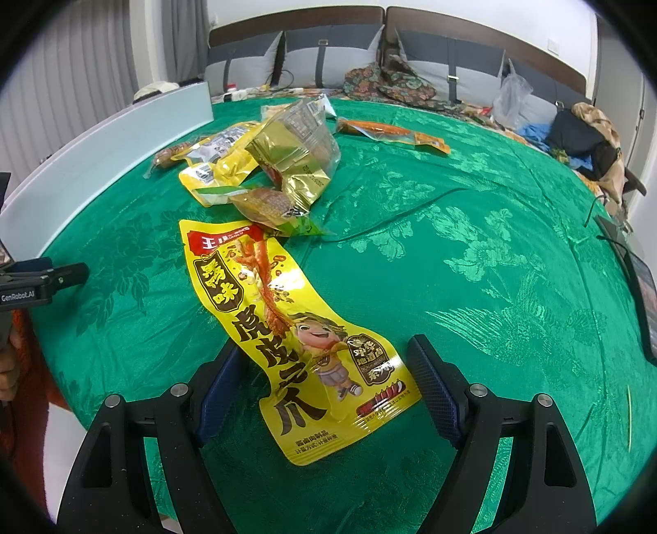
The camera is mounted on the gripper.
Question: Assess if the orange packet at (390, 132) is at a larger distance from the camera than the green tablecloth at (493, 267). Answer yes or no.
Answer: yes

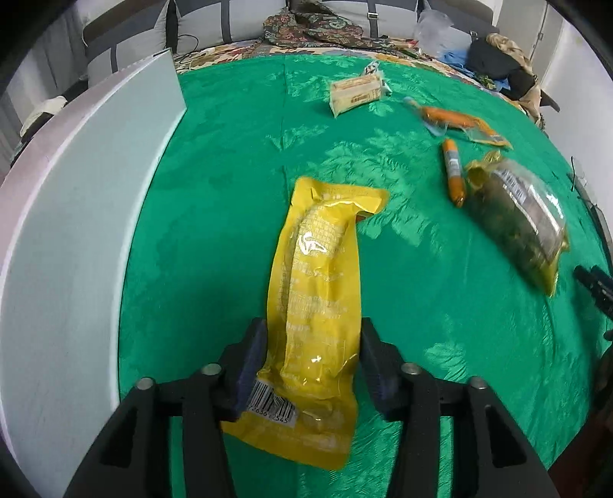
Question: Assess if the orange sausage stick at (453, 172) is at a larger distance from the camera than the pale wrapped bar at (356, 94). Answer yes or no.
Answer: no

